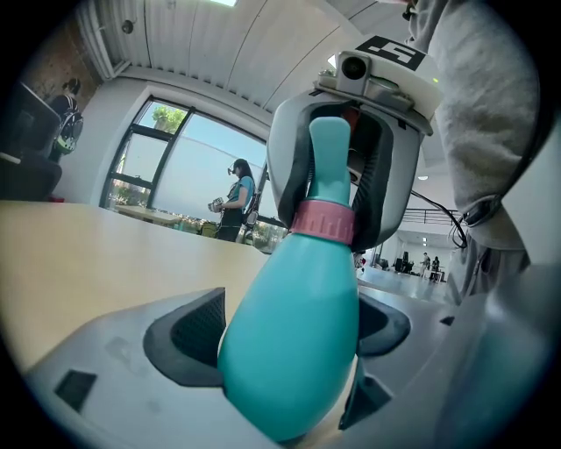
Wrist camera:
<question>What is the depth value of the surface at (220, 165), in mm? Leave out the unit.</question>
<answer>2074</answer>
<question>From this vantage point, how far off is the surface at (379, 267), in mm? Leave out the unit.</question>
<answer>5611</answer>
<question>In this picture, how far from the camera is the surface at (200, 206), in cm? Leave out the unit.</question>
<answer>199.7</answer>
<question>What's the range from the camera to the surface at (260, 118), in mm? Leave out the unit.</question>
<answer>1926</answer>
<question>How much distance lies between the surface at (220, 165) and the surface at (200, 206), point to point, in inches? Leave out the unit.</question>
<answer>31.3</answer>
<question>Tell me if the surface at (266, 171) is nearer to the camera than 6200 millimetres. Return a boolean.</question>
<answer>True</answer>
